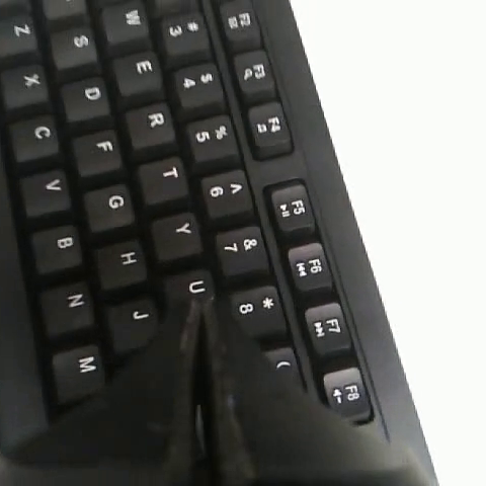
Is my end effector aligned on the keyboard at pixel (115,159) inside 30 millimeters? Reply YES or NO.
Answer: NO.
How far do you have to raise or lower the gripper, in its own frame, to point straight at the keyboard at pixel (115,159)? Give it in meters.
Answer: 0.036 meters up.
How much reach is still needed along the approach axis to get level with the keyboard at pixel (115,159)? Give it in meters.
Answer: ~0.058 meters.
